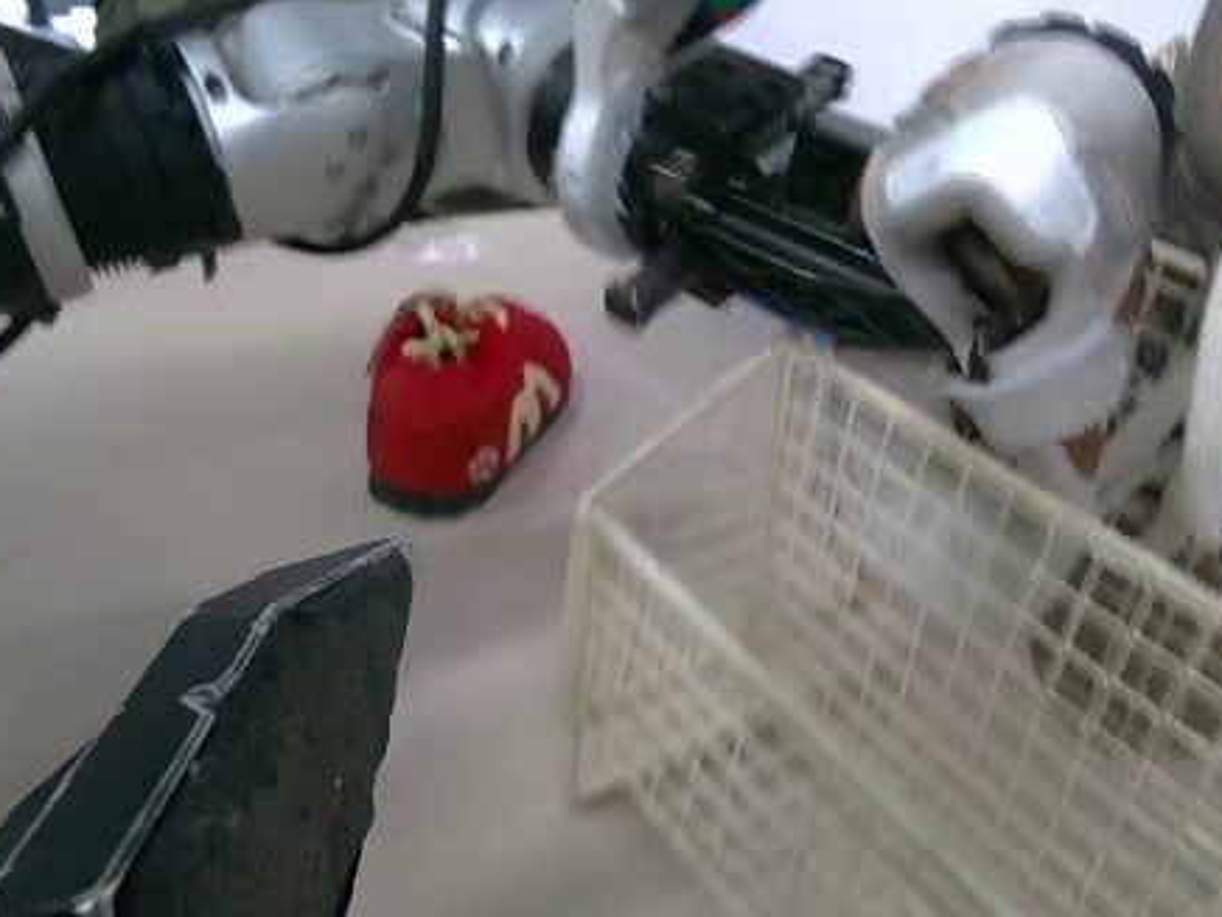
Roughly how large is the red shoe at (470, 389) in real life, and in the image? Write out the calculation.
Actual size ≈ 8.7 cm
Edge pixels: (464, 511), (475, 301)
Size in pixels = √((475 - 464)² + (511 - 301)²) = 210 px
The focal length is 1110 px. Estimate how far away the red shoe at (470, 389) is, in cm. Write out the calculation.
Depth = focal length · actual size / size in pixels = 1110 · 8.7 / 210 = 46.0 cm
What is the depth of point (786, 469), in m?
0.32
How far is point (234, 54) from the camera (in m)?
0.29
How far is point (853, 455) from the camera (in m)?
0.29
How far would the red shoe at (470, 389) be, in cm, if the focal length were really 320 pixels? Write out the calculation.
Depth = focal length · actual size / size in pixels = 320 · 8.7 / 210 = 13.3 cm
